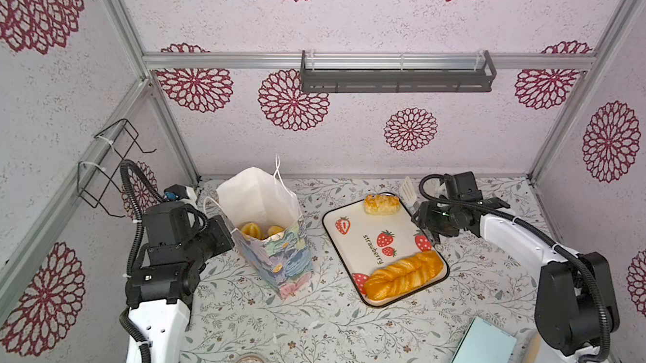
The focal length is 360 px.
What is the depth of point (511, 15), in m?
0.877
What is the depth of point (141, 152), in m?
0.892
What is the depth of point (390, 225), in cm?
109.0
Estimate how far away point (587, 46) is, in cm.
94.5
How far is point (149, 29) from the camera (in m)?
0.897
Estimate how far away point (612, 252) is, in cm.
93.1
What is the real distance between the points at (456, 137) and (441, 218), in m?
0.437
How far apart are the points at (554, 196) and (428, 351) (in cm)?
70.9
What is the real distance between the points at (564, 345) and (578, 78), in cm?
82.3
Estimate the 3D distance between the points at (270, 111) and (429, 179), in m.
0.539
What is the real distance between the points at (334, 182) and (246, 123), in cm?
33.9
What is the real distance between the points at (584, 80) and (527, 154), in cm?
29.3
